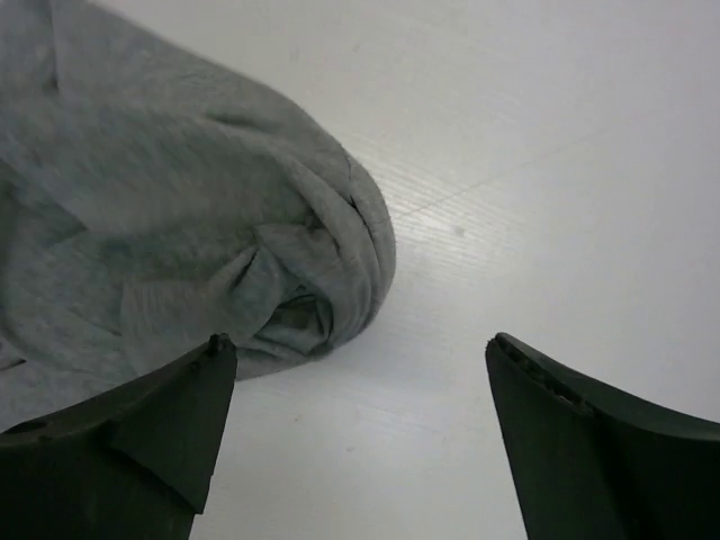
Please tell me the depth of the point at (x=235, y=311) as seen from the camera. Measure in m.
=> 0.243 metres
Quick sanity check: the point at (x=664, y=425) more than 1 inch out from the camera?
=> Yes
